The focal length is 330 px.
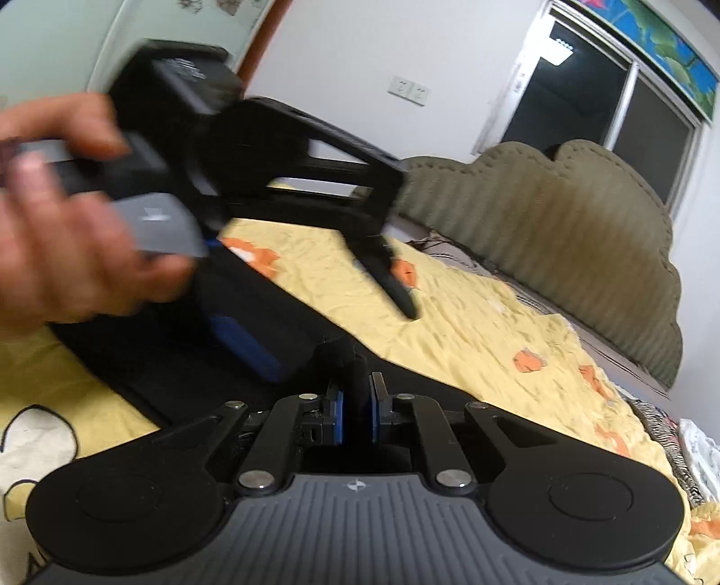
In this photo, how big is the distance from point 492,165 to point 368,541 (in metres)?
1.433

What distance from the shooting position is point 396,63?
1193mm

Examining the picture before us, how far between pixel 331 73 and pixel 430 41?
468 millimetres

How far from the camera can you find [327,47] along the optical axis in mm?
1208

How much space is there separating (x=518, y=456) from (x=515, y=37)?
1.727 metres

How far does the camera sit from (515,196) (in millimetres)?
1248

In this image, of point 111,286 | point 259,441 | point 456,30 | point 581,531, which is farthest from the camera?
point 456,30

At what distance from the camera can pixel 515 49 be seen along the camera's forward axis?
107.8 cm

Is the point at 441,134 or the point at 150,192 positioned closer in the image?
the point at 150,192

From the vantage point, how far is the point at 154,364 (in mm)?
157

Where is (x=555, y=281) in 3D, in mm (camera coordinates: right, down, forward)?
(892, -88, 1339)

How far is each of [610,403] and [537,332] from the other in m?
0.221

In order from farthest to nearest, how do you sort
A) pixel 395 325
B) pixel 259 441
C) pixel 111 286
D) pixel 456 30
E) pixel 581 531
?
1. pixel 456 30
2. pixel 395 325
3. pixel 111 286
4. pixel 259 441
5. pixel 581 531

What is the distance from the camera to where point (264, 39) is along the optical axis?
118.9cm

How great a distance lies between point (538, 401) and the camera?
358 mm

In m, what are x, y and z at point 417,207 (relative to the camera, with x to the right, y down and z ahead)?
(0.248, -0.388, 1.352)

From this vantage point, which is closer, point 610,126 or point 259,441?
point 259,441

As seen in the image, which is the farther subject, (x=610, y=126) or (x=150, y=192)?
(x=610, y=126)

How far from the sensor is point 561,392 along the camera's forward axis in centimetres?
41.1

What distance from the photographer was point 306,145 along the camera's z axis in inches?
4.80

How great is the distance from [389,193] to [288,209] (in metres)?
0.044

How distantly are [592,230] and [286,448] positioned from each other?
5.274ft

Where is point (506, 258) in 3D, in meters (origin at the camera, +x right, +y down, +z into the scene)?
(0.640, -0.183, 1.349)
